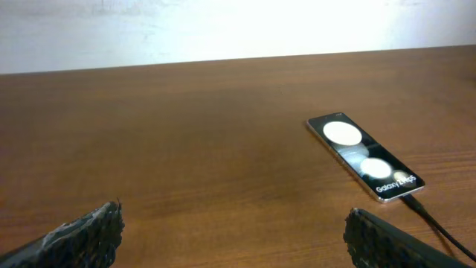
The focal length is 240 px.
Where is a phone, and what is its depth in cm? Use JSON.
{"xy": [387, 179], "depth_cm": 29.9}
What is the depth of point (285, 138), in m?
0.369
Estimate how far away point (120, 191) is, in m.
0.292
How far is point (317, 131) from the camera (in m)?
0.373
